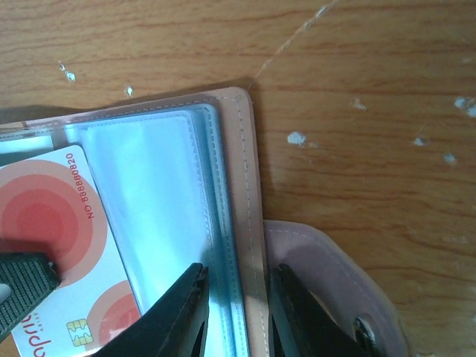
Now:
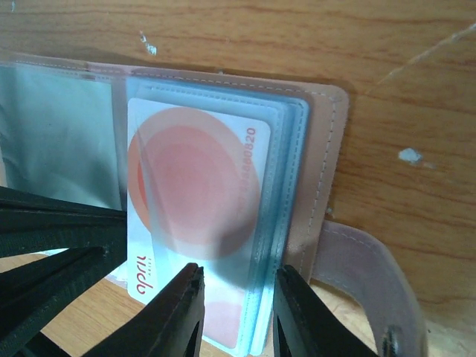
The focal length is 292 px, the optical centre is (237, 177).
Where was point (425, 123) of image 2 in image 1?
[302, 106]
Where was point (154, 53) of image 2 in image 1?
[73, 79]
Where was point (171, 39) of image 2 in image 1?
[85, 64]
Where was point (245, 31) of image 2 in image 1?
[141, 47]
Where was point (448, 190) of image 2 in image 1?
[335, 166]
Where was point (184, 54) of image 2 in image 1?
[98, 76]
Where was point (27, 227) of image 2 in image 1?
out of view
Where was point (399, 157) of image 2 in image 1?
[288, 141]
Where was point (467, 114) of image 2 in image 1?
[332, 92]
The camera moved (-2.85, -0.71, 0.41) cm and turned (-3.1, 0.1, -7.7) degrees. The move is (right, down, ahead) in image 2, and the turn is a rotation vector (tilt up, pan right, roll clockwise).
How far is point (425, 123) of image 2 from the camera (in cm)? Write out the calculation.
In image 1: (302, 106)
Lens distortion: small
Without the rotation = (302, 106) rotated by (3.1, -0.1, 7.7) degrees = (312, 99)
Disparity in x = 312 − 425 = -113 px
Pixels from centre = 312 − 237 = 75 px
Depth = (focal length × move right − pixels from centre × move ahead) ÷ disparity = (292 × (-2.85) − 75 × 0.41) ÷ (-113) = (-832.2 − 30.75) ÷ (-113) = -862.95 ÷ (-113) = 7.6 cm
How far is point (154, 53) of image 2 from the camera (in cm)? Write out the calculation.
In image 1: (73, 79)
Lens distortion: small
Without the rotation = (73, 79) rotated by (3.1, -0.1, 7.7) degrees = (85, 39)
Disparity in x = 85 − 154 = -69 px
Pixels from centre = 85 − 237 = -152 px
Depth = (focal length × move right − pixels from centre × move ahead) ÷ disparity = (292 × (-2.85) − (-152) × 0.41) ÷ (-69) = (-832.2 − (-62.32)) ÷ (-69) = -769.88 ÷ (-69) = 11.2 cm
